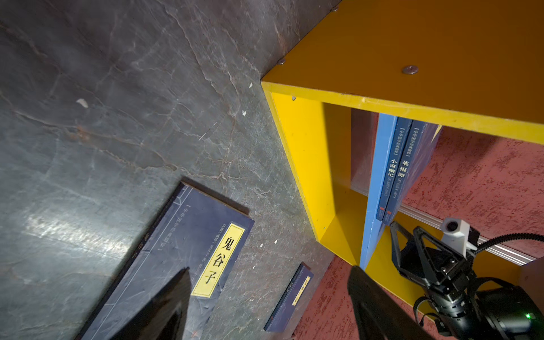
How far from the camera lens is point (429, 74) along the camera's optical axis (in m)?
0.142

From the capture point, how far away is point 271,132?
0.268m

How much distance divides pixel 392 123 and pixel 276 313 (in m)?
0.554

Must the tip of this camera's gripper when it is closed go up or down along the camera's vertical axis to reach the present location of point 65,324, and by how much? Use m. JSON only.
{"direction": "down", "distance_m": 0.069}

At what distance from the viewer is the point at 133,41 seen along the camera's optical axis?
131 mm

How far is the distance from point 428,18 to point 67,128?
1.022 ft

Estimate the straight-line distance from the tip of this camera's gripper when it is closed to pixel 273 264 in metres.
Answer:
0.362

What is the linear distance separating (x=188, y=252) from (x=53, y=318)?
0.105m

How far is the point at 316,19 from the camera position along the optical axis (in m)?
0.258

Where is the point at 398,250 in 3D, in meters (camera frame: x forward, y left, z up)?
(0.376, -0.253, -0.150)

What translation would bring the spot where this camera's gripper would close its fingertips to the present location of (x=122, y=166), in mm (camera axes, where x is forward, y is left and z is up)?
(56, 115, 53)

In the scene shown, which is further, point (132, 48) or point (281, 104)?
point (281, 104)

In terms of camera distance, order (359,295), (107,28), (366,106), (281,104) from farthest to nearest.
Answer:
(281,104) > (366,106) > (107,28) > (359,295)

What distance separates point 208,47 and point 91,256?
19.0 centimetres

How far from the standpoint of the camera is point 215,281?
25.6 centimetres

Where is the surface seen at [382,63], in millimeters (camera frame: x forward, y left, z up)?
(168, -100, 87)

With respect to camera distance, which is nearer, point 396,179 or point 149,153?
point 149,153

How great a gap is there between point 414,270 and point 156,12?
0.495m

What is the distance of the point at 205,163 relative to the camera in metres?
0.206

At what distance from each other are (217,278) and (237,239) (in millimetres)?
52

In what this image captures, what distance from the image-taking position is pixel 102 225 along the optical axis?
0.502ft

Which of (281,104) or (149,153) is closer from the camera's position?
(149,153)

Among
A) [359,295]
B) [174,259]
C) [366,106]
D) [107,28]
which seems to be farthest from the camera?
[174,259]

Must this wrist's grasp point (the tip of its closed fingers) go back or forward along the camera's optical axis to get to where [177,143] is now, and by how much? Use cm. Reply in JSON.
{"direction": "forward", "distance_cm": 8.3}

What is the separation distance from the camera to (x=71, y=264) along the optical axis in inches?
5.77

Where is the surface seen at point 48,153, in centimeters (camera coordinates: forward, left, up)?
(11.9, 13.8, 0.9)

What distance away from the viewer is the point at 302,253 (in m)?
0.543
